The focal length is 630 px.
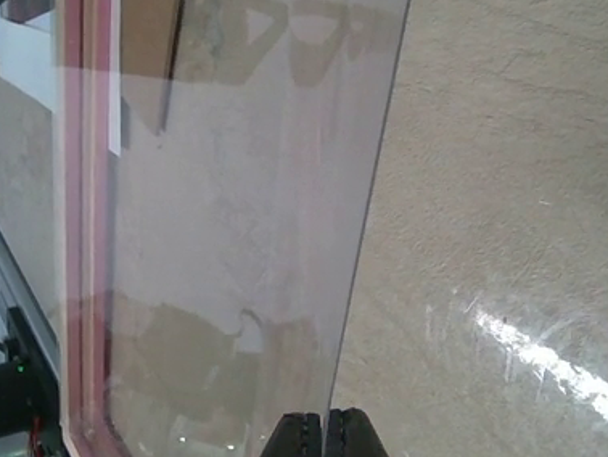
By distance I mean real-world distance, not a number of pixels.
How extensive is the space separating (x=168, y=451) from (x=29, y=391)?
10.43 inches

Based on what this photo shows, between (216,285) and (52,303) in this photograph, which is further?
(52,303)

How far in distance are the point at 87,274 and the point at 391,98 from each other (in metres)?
0.260

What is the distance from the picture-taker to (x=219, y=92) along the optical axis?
0.236m

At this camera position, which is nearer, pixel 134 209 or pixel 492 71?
pixel 492 71

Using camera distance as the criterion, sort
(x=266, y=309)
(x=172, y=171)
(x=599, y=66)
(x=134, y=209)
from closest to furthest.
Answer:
(x=599, y=66), (x=266, y=309), (x=172, y=171), (x=134, y=209)

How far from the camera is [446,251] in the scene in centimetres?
15.2

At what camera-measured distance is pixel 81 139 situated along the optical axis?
0.333 meters

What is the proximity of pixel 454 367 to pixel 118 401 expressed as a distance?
0.912 ft

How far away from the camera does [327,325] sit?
0.645ft

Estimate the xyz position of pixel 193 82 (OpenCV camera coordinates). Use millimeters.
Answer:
(-44, -58, 252)

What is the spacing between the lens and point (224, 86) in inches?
9.12

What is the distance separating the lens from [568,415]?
0.129 meters

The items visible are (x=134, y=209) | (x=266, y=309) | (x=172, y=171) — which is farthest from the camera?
(x=134, y=209)

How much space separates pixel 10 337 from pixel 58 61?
0.384m

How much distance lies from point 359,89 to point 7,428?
0.481m

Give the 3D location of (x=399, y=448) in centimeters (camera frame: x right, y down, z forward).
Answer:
(2.7, 6.1, 17.5)

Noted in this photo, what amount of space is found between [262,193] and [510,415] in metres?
0.112

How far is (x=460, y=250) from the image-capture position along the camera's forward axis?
14.8 cm

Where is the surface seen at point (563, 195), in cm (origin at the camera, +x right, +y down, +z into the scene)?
(5.2, -0.7, 12.5)

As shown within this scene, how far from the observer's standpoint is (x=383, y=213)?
6.67 inches

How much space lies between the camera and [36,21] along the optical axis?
0.432 m

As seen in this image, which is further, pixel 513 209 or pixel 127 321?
pixel 127 321
